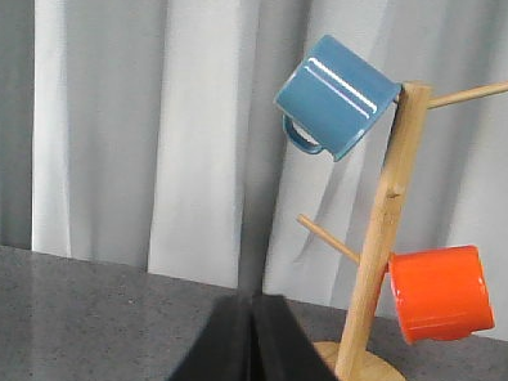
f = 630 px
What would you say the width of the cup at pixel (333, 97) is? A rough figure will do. It's about 0.07 m across.
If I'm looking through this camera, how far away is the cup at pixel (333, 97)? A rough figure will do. Around 0.44 m.
